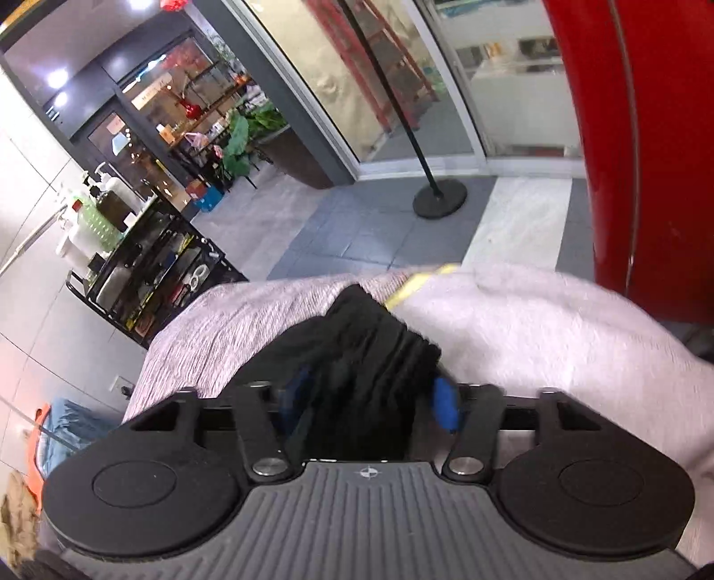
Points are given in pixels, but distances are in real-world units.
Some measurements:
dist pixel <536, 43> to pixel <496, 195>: 68.4 centimeters
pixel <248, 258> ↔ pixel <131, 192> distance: 145.9 centimeters
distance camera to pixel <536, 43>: 79.8 centimeters
